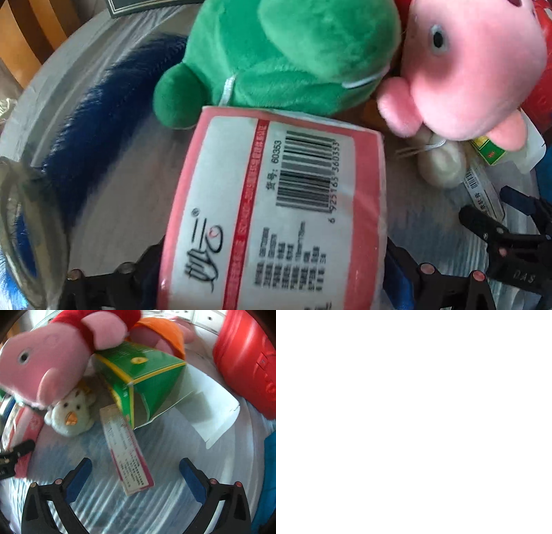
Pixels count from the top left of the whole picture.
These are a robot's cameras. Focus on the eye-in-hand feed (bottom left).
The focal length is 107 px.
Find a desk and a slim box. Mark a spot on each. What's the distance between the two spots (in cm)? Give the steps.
Desk: pixel (172, 456), depth: about 11.4 cm
Slim box: pixel (127, 450), depth: about 11.0 cm
Offset in the image plane: about 5.2 cm
Depth offset = 11.4 - 11.0 = 0.4 cm
Straight-line distance = sqrt(offset in the image plane^2 + depth offset^2) = sqrt(5.2^2 + 0.4^2) = 5.2 cm
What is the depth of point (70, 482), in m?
0.06
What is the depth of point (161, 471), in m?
0.11
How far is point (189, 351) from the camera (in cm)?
20.9
